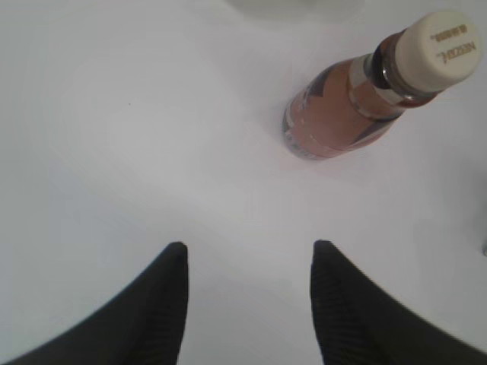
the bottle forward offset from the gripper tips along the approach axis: 97 mm.
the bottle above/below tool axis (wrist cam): 37 mm up.
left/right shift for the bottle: 57 mm to the right.
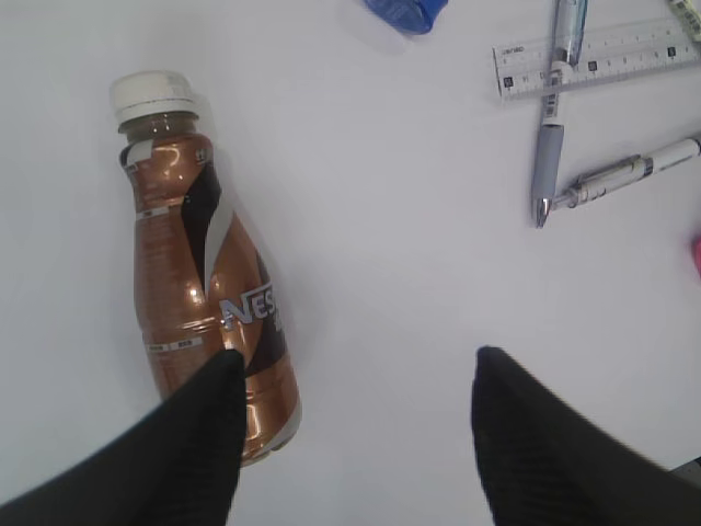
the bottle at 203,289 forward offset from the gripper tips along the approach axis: 90 mm.
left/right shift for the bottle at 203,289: 61 mm to the left.
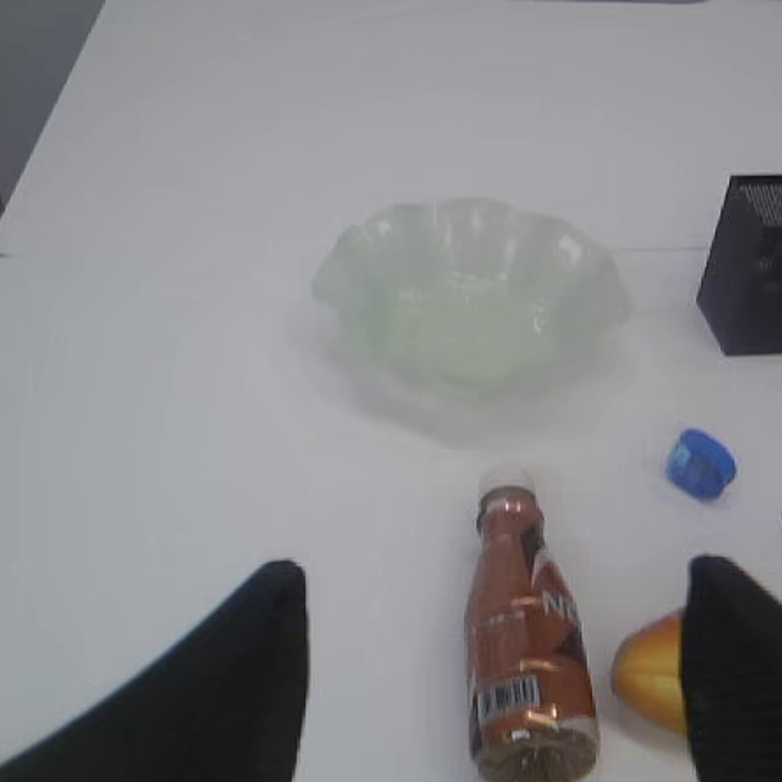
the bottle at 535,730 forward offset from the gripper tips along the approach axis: 186 mm.
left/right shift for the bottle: 20 mm to the right.
